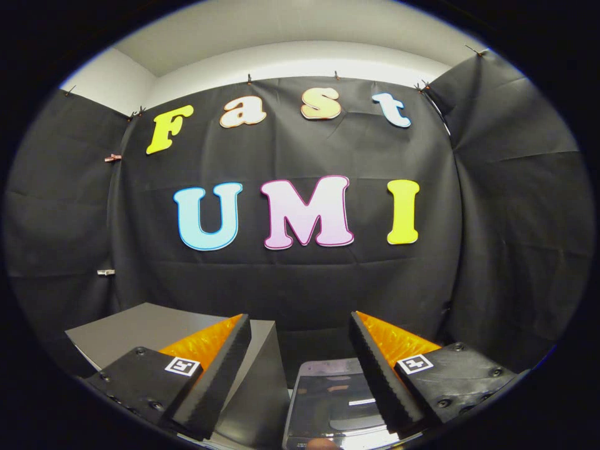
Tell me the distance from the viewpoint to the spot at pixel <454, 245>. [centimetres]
69.8
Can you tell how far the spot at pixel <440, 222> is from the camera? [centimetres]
71.0
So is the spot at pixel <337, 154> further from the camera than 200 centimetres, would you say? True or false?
false
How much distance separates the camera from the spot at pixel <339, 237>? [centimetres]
73.8
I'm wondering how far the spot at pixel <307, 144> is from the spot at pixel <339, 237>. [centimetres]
44.2
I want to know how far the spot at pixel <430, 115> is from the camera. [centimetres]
74.7
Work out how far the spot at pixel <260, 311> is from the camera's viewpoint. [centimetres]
73.4
